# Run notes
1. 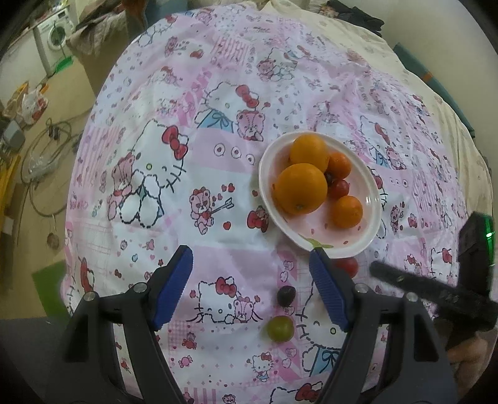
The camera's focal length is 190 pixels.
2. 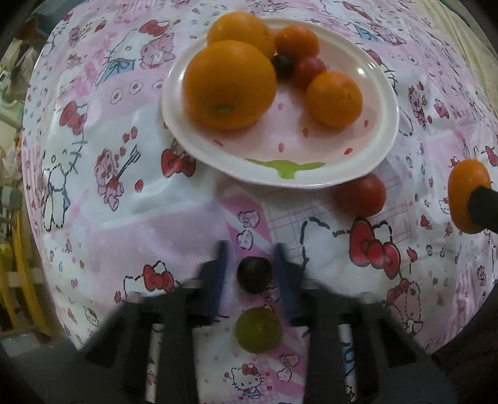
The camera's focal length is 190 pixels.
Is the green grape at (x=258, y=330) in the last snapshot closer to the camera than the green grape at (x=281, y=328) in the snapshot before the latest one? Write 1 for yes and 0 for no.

1

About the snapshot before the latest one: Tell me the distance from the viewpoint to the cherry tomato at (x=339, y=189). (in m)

0.252 m

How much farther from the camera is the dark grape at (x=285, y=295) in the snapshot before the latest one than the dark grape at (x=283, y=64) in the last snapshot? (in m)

0.056 m

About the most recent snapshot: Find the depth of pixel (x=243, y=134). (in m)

0.134 m

